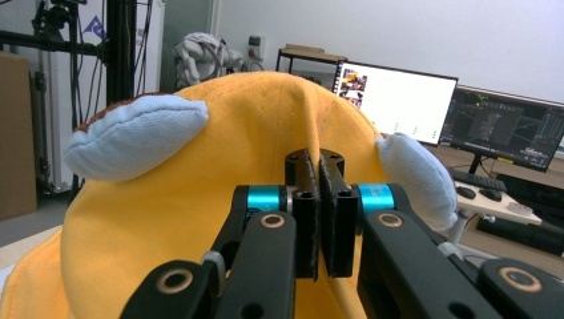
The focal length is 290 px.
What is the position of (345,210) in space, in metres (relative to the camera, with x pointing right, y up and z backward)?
(0.017, -0.014, -0.080)

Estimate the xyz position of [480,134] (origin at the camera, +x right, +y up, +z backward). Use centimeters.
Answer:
(101.6, 12.3, -146.7)

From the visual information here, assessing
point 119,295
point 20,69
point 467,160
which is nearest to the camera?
point 119,295

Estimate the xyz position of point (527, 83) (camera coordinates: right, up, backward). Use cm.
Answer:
(203.5, 63.0, -237.8)

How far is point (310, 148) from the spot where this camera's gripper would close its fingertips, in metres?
0.018

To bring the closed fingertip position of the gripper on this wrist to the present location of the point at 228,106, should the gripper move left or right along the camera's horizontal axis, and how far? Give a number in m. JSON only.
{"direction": "left", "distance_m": 0.037}

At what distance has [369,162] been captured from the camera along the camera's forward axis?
0.162 m

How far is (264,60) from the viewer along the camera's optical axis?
10.573 ft

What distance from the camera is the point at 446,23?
8.254 feet

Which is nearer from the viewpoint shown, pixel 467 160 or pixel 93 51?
pixel 93 51

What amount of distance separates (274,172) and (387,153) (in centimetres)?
6.1

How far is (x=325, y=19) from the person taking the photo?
2.894 metres

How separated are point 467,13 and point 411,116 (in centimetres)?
164.8

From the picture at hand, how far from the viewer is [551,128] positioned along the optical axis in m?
1.321

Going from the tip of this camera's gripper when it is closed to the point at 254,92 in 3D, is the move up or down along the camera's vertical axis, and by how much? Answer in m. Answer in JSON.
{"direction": "up", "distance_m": 0.042}

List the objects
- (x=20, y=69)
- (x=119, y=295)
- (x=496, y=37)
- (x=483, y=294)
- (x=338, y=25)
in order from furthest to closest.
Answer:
(x=338, y=25) > (x=496, y=37) > (x=20, y=69) > (x=119, y=295) > (x=483, y=294)

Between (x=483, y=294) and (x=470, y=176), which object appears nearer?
(x=483, y=294)

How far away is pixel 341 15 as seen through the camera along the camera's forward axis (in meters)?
2.829

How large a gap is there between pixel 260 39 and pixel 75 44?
7.784 feet

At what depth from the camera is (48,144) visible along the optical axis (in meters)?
1.620

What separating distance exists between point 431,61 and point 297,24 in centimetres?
136.5

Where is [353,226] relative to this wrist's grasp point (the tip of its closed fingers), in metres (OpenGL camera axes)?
(0.011, -0.012, 0.032)

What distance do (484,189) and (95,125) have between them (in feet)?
5.383

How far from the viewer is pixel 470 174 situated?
5.133 feet

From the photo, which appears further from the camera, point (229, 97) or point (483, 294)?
point (229, 97)

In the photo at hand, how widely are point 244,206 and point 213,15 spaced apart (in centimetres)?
368.9

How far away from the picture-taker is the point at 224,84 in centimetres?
16.0
